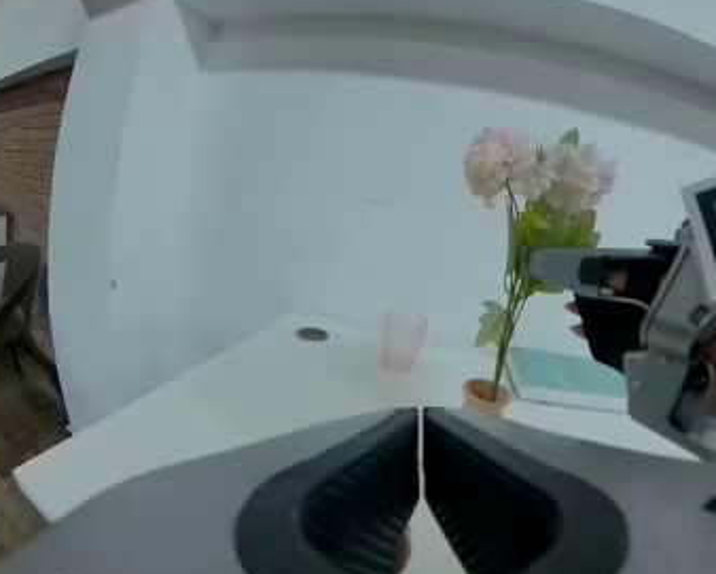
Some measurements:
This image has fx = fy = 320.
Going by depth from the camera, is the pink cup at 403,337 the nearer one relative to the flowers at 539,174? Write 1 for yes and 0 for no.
0

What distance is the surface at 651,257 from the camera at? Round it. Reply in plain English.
In this image, the depth of the surface at 651,257 is roughly 13cm.

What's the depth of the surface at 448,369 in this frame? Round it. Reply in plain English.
The camera sees the surface at 448,369 at a depth of 60cm.

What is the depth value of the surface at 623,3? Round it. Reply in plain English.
The image puts the surface at 623,3 at a depth of 31cm.

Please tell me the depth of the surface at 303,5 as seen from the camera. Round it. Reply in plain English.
In this image, the depth of the surface at 303,5 is roughly 59cm.

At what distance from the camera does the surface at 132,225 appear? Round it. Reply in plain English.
The distance between the camera and the surface at 132,225 comes out to 74cm.

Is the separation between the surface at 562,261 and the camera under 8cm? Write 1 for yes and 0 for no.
0

